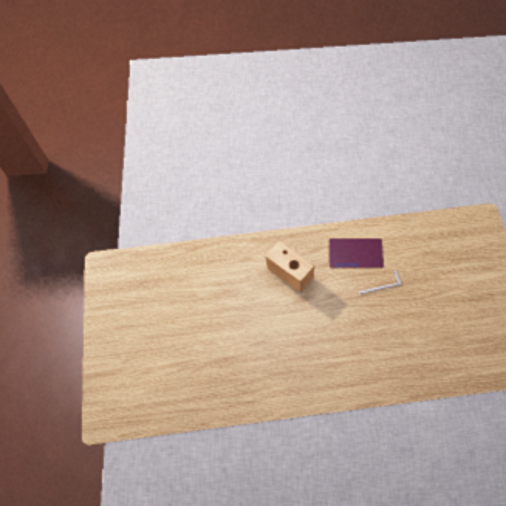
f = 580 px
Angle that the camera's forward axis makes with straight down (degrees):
29 degrees
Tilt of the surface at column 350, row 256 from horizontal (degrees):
0 degrees
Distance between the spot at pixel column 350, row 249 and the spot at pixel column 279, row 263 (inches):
5 in
